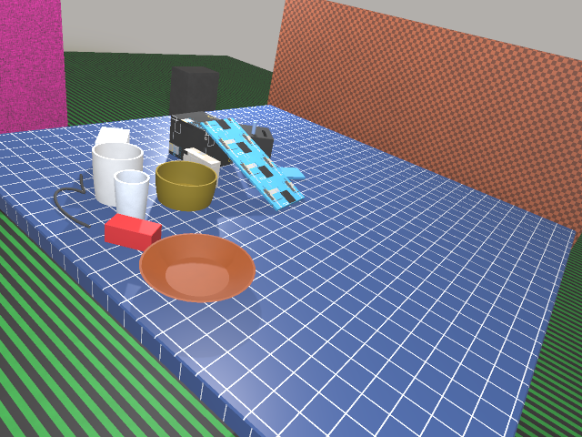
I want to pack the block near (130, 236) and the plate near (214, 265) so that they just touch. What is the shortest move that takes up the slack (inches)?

0.3

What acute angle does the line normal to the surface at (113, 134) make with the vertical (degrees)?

0

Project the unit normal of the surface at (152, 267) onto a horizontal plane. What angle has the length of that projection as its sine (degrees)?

35

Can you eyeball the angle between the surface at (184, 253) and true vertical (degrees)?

63

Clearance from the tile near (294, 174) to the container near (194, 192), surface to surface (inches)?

7.7

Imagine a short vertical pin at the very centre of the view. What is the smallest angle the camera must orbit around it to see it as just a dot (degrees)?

62

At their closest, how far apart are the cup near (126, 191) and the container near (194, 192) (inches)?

1.6

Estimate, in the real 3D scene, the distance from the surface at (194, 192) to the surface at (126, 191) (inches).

4.5

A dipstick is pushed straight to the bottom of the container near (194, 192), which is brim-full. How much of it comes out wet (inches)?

1.7

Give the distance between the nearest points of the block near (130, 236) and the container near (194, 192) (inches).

3.6

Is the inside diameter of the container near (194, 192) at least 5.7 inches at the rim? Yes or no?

No.

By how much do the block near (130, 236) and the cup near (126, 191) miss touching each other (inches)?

0.6

